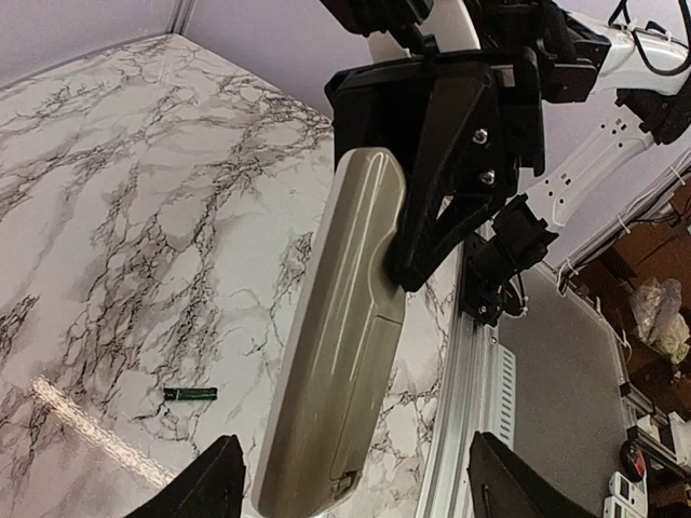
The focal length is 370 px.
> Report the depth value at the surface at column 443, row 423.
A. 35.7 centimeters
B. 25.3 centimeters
A
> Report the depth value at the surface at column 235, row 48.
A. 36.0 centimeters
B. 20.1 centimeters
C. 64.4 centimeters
C
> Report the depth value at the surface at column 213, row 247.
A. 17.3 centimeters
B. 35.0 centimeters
B
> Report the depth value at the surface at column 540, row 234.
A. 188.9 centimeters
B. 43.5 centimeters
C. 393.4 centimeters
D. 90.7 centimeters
B
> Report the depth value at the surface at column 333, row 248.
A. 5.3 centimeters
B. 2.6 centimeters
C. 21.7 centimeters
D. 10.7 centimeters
D
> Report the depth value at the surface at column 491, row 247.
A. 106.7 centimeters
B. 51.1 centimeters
B
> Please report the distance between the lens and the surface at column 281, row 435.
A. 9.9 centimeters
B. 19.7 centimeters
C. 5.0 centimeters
A
